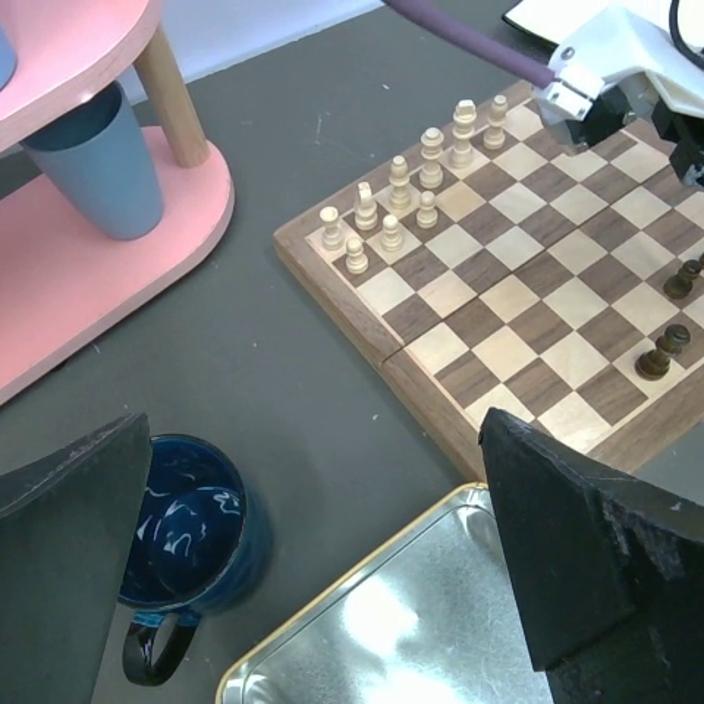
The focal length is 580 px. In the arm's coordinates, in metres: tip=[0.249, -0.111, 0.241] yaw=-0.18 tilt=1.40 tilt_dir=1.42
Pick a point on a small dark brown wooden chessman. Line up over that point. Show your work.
Small dark brown wooden chessman: pixel (651, 365)
Where the gripper would land: (366, 560)
Error right in the picture ≈ 0.173 m
Error up in the picture ≈ 0.107 m
Picture right, in the arm's axes = (cos(yaw), sin(yaw)) = (cos(-0.18), sin(-0.18)) = (0.984, -0.179)
Picture up, in the arm's axes = (-sin(yaw), cos(yaw)) = (0.179, 0.984)
Move = error right × picture right + error up × picture up = 0.173 × (0.984, -0.179) + 0.107 × (0.179, 0.984) = (0.189, 0.074) m
Target = tip + move = (0.249, -0.111) + (0.189, 0.074) = (0.438, -0.037) m
Distance to move = √(0.189² + 0.074²) = 0.203 m
Already lined up (within 0.02 m)? 0.203 ≥ 0.02, so no
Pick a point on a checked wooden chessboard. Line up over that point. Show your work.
Checked wooden chessboard: pixel (522, 307)
Where the gripper would land: (366, 560)
Error right in the picture ≈ 0.110 m
Error up in the picture ≈ 0.161 m
Picture right, in the arm's axes = (cos(yaw), sin(yaw)) = (cos(-0.18), sin(-0.18)) = (0.984, -0.179)
Picture up, in the arm's axes = (-sin(yaw), cos(yaw)) = (0.179, 0.984)
Move = error right × picture right + error up × picture up = 0.110 × (0.984, -0.179) + 0.161 × (0.179, 0.984) = (0.137, 0.139) m
Target = tip + move = (0.249, -0.111) + (0.137, 0.139) = (0.386, 0.028) m
Distance to move = √(0.137² + 0.139²) = 0.195 m
Already lined up (within 0.02 m)? 0.195 ≥ 0.02, so no
